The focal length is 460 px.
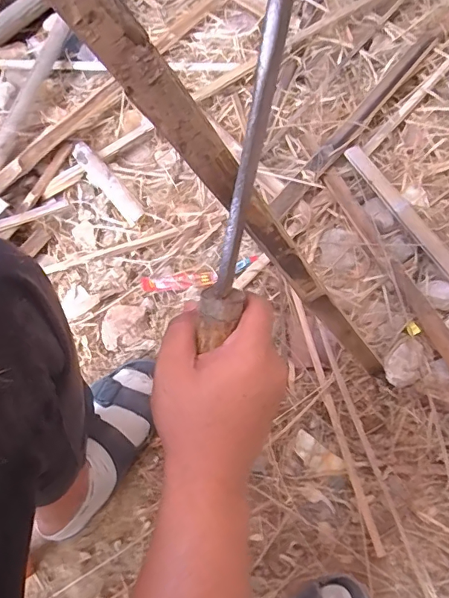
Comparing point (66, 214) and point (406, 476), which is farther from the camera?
point (66, 214)

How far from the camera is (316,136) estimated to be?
80.4 centimetres

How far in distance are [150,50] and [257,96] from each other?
7.3 cm

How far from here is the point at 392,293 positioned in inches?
27.40

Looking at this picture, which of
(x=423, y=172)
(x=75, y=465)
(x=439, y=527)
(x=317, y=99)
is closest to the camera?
(x=75, y=465)

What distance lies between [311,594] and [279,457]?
16.1 centimetres

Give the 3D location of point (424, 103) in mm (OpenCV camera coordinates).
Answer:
(358, -351, 825)

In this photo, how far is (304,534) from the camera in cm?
60.2

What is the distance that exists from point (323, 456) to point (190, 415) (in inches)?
15.66

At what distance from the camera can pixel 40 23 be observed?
1.054 meters

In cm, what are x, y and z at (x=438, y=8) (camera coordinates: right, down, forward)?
(43.8, -59.6, 94.4)

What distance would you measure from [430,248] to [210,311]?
1.657 feet

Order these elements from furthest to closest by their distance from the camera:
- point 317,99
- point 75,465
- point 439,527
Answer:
point 317,99, point 439,527, point 75,465

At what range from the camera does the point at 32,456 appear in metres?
0.342

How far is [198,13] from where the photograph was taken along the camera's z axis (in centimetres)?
95.3

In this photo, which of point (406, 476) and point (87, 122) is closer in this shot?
point (406, 476)

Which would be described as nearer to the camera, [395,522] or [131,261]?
[395,522]

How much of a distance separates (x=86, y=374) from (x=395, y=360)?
1.525 feet

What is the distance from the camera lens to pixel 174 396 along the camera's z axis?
0.946 feet

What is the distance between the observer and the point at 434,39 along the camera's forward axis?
84.8cm

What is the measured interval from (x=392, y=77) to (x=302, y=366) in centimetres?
54.1

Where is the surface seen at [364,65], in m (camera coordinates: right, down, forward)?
(0.264, -0.442, 0.870)

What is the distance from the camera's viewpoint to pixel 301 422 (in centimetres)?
63.6
